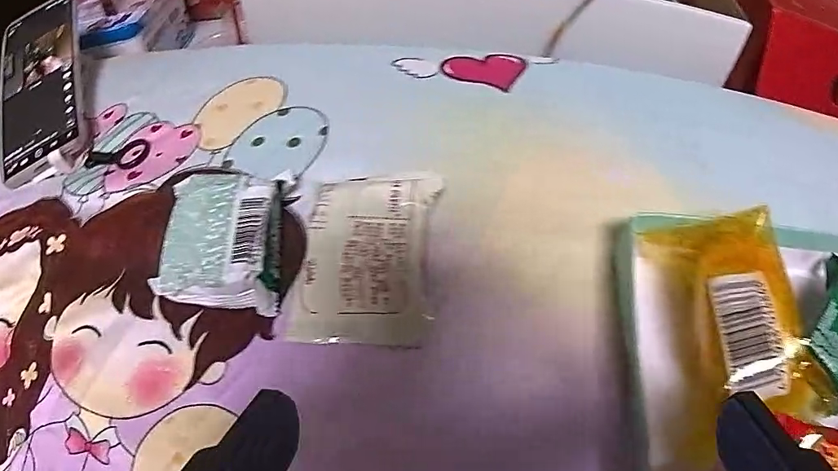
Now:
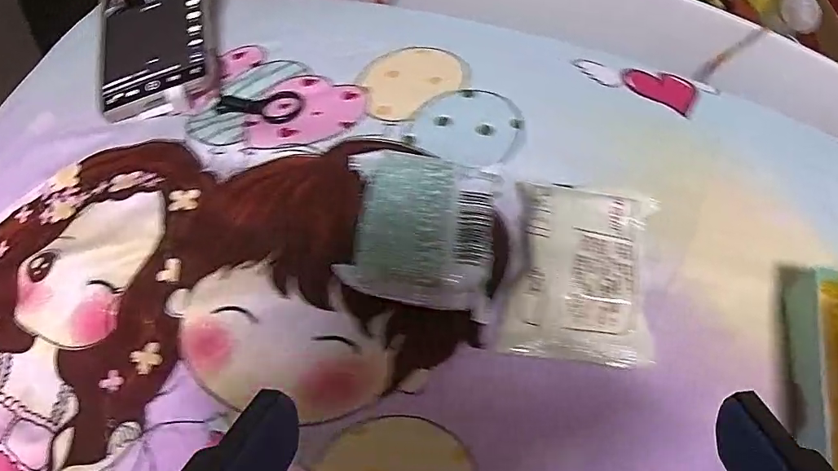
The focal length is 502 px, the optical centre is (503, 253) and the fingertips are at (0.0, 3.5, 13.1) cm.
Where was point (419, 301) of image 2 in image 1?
[215, 302]
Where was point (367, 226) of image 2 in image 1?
[168, 242]
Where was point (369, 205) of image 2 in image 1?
[171, 224]
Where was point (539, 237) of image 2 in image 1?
[314, 230]
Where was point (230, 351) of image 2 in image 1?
[82, 362]
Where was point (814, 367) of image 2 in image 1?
[635, 322]
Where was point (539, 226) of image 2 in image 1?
[315, 220]
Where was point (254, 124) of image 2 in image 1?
[111, 172]
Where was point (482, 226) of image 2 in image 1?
[256, 226]
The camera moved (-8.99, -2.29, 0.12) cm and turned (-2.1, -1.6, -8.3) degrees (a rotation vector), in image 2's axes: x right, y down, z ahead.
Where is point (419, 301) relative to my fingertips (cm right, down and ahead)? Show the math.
In image 1: (215, 302)
Lens distortion: too large to triangulate
Depth ≈ 19.7 cm
Right of the camera = (x − centre x) × depth / focal length = (419 − 503) × 19.7 / 502 = -3.3 cm
Down from the camera = (y − centre y) × depth / focal length = (301 − 253) × 19.7 / 502 = 1.9 cm
From the fingertips = (right, down, depth) − fingertips = (-3.3, 1.9, 19.7) − (0.0, 3.5, 13.1) = (-3.3, -1.6, 6.6) cm
Would the fingertips close on that exact spot? no
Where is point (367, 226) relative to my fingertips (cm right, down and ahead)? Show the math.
In image 1: (168, 242)
Lens distortion: too large to triangulate
Depth ≈ 19.2 cm
Right of the camera ≈ -5.4 cm
Down from the camera ≈ -1.1 cm
From the fingertips = (right, down, depth) − fingertips = (-5.4, -1.1, 19.2) − (0.0, 3.5, 13.1) = (-5.4, -4.6, 6.1) cm
Would the fingertips close on that exact spot? no
